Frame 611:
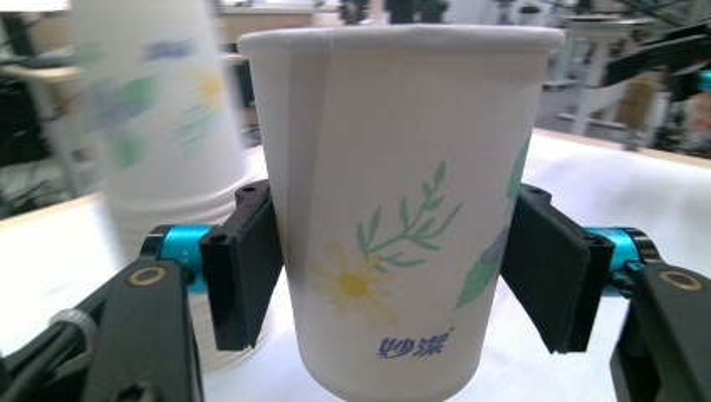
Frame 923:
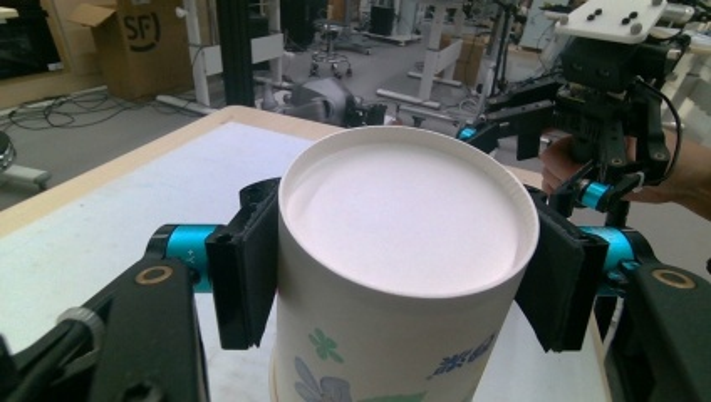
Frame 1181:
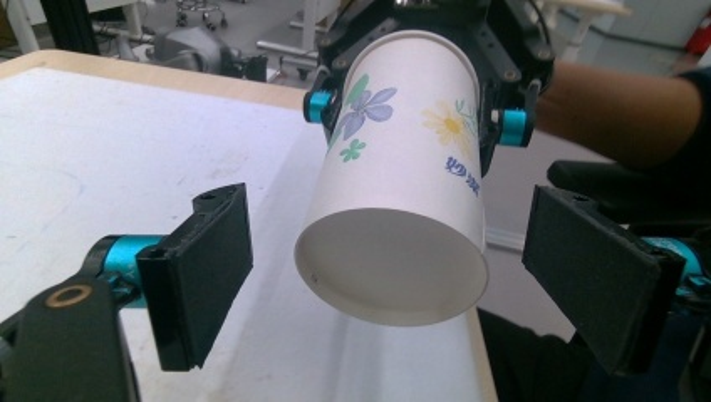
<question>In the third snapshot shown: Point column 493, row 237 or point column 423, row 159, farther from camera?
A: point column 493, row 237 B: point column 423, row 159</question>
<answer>A</answer>
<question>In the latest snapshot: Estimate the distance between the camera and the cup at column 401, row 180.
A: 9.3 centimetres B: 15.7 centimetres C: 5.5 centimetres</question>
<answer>A</answer>
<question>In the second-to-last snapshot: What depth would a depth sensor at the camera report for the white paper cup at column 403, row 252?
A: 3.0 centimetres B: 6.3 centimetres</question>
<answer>B</answer>
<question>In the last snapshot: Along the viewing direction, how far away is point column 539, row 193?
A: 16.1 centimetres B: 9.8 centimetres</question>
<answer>B</answer>
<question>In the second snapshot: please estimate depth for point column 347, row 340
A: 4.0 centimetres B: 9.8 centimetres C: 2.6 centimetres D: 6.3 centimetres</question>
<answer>D</answer>
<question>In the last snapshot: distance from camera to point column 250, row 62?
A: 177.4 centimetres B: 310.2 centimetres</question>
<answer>A</answer>
